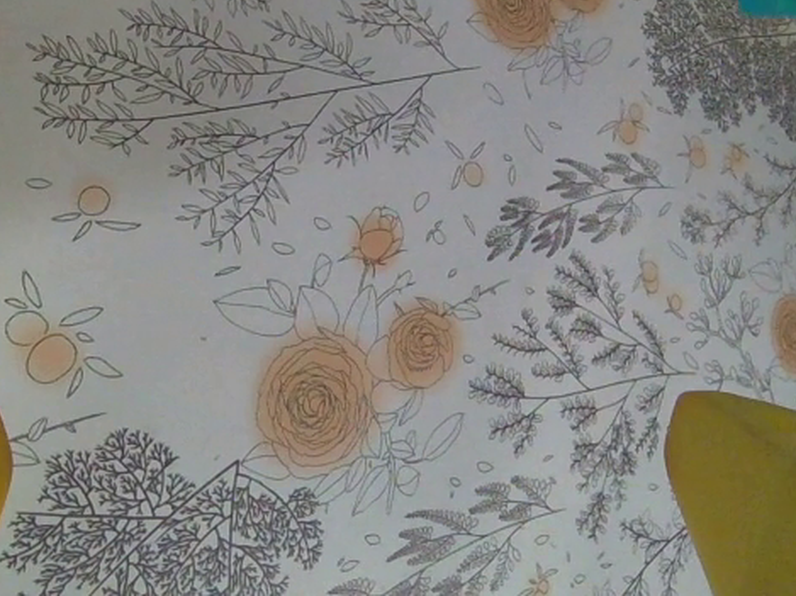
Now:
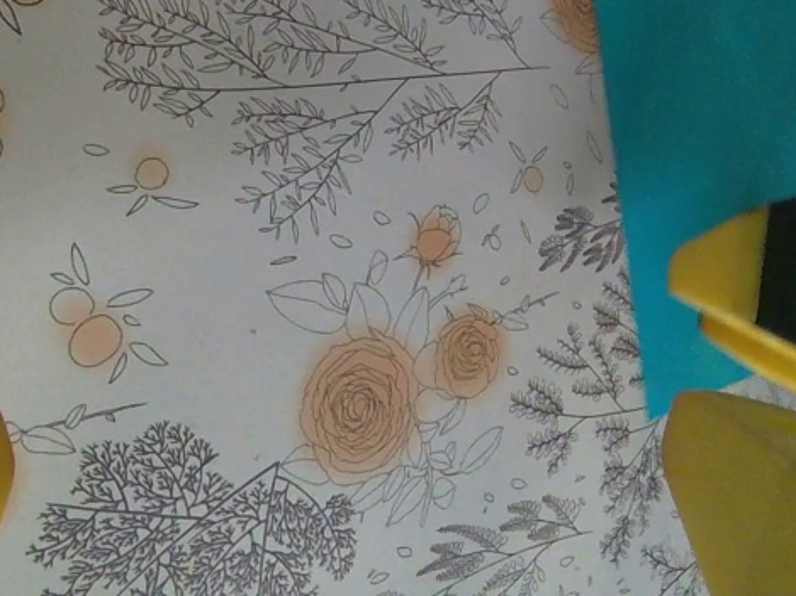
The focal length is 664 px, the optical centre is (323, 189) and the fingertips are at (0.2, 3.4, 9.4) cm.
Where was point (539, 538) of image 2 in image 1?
[511, 518]
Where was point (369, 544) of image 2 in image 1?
[336, 533]
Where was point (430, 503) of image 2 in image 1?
[395, 491]
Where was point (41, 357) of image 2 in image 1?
[1, 377]
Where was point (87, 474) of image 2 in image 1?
[52, 483]
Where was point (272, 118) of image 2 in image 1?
[206, 139]
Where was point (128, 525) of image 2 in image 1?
[95, 528]
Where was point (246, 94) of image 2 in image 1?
[179, 120]
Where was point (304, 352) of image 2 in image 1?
[255, 355]
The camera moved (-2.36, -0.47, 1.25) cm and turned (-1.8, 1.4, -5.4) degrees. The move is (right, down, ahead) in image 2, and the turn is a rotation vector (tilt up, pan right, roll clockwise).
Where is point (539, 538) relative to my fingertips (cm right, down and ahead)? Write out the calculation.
Match in image 1: (511, 518)
Lens distortion: small
Without the rotation = (511, 518) rotated by (1.8, -1.4, 5.4) degrees = (461, 506)
Parallax in x = 461 - 539 = -78 px
Pixels from centre = 461 - 323 = 138 px
Depth = (focal length * move right - pixels from centre * move ahead) / parallax = (664 * (-2.36) - 138 * 1.25) / (-78) = (-1567.04 - 172.5) / (-78) = -1739.54 / (-78) = 22.3 cm
Right of the camera ≈ 7.3 cm
Down from the camera ≈ 11.9 cm
From the fingertips = (right, down, depth) - fingertips = (7.3, 11.9, 22.3) - (0.2, 3.4, 9.4) = (7.1, 8.5, 12.9) cm
Between the fingers? no
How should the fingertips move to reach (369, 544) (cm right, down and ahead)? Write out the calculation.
Match in image 1: (336, 533)
Lens distortion: small
Without the rotation = (336, 533) rotated by (1.8, -1.4, 5.4) degrees = (289, 506)
Parallax in x = 289 - 369 = -80 px
Pixels from centre = 289 - 323 = -34 px
Depth = (focal length * move right - pixels from centre * move ahead) / parallax = (664 * (-2.36) - (-34) * 1.25) / (-80) = (-1567.04 - (-42.5)) / (-80) = -1524.54 / (-80) = 19.1 cm
Right of the camera = (x - centre x) * depth / focal length = (369 - 323) * 19.1 / 664 = 1.3 cm
Down from the camera = (y - centre y) * depth / focal length = (544 - 189) * 19.1 / 664 = 10.2 cm
From the fingertips = (right, down, depth) - fingertips = (1.3, 10.2, 19.1) - (0.2, 3.4, 9.4) = (1.1, 6.8, 9.7) cm
Between the fingers? no
